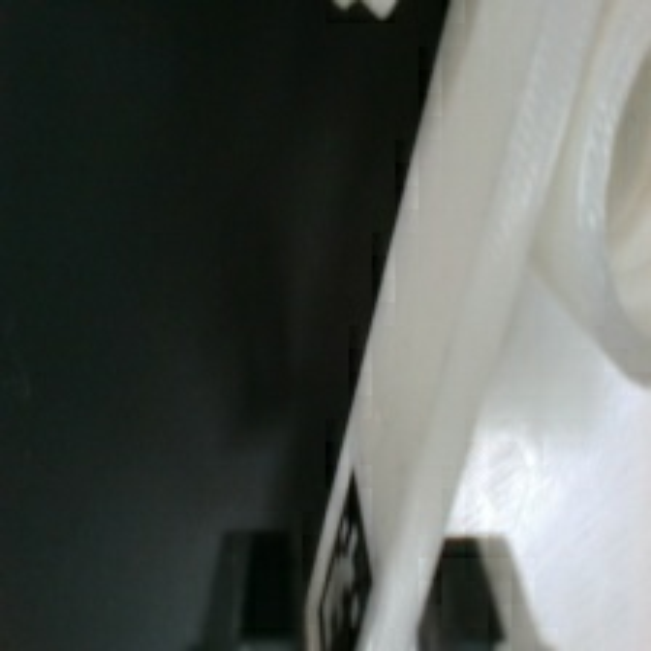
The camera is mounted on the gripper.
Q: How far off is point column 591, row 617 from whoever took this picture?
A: 4.3 inches
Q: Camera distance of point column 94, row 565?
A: 3.7 inches
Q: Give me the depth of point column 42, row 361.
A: 3.4 inches
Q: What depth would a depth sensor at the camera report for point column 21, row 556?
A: 3.6 inches
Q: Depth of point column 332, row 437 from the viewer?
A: 3.7 inches
